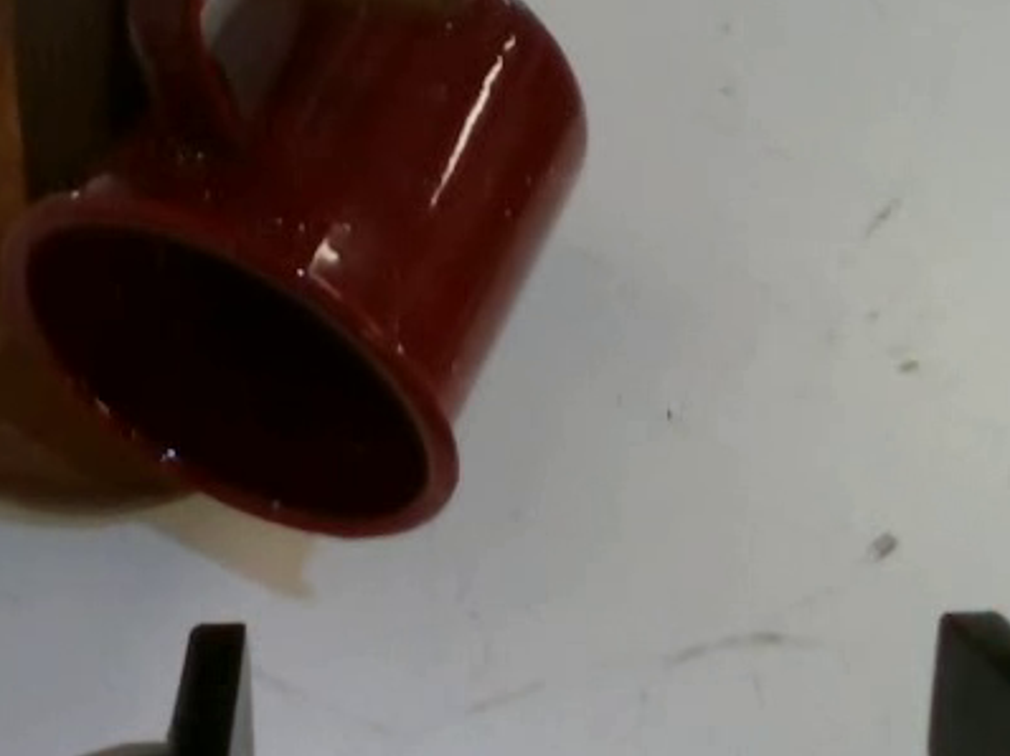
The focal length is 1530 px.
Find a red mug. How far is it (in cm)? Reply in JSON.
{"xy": [247, 369], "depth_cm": 34.4}
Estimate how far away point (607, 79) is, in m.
0.44
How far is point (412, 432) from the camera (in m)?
0.29
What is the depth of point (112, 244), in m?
0.32
